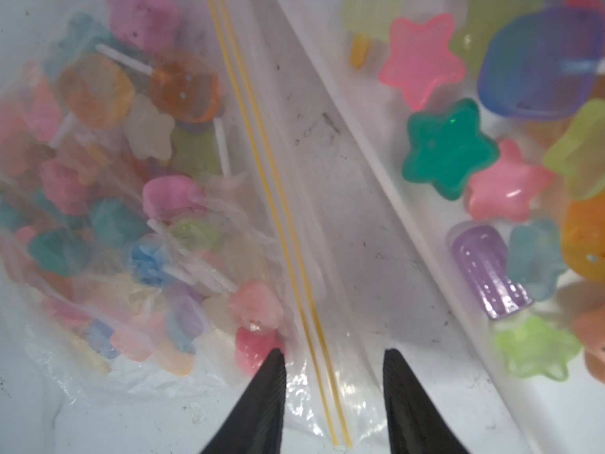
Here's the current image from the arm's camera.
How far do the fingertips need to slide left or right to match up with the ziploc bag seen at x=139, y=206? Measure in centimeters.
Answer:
Left by 7.8 centimeters.
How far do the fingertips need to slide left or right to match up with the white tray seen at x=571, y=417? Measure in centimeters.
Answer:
Right by 7.8 centimeters.
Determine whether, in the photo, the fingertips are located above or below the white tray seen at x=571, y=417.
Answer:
Above.
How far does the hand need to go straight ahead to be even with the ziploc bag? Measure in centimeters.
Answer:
3.2 centimeters.
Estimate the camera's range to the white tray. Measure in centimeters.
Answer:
8.9 centimeters.
